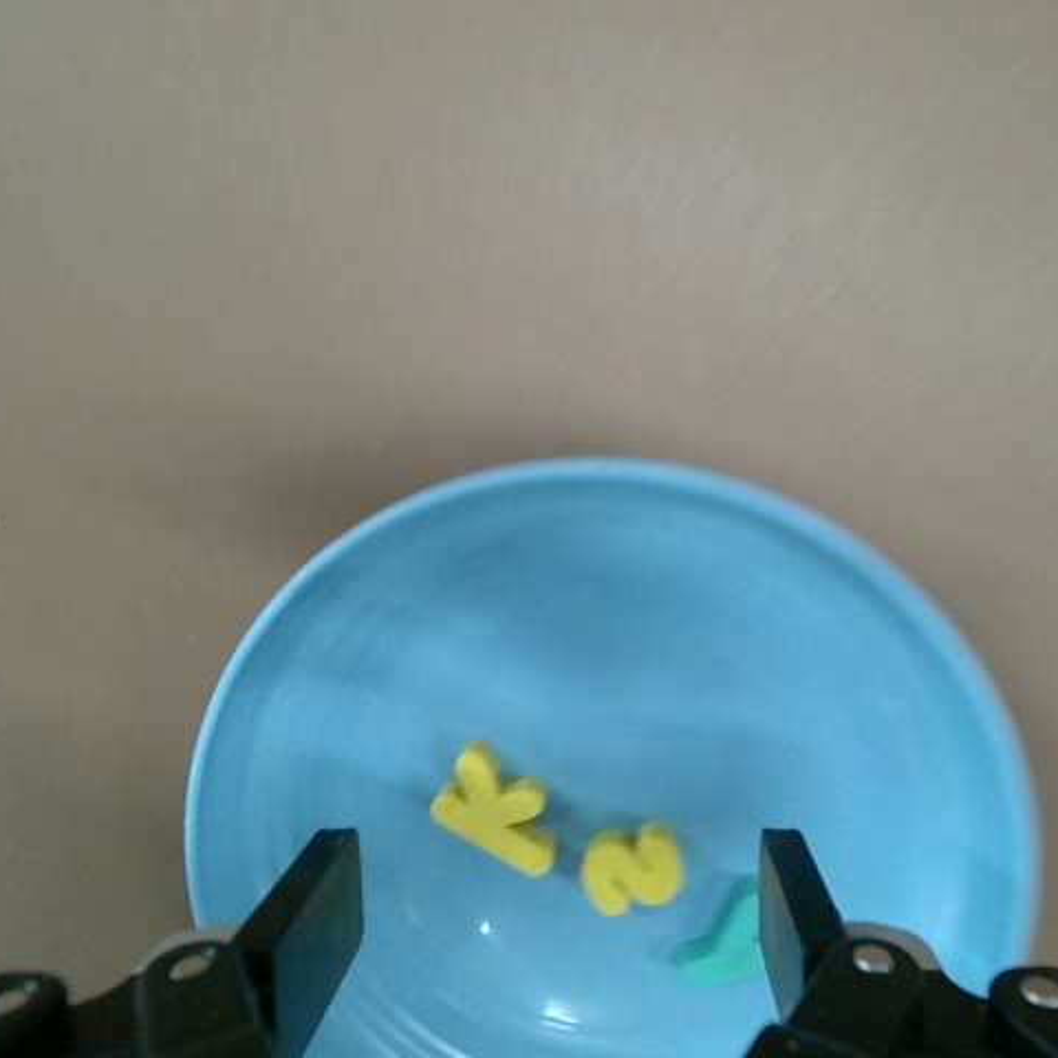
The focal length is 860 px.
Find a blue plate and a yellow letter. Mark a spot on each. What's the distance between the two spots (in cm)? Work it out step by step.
Blue plate: at (666, 644), depth ≈ 20.8 cm
Yellow letter: at (622, 871), depth ≈ 21.3 cm
Difference across the image ≈ 5.8 cm
Depth difference = 21.3 - 20.8 = 0.5 cm
Straight-line distance = sqrt(difference across the image^2 + depth difference^2) = sqrt(5.8^2 + 0.5^2) = 5.8 cm
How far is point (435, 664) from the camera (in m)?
0.21
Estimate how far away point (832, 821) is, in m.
0.21
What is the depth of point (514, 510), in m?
0.20
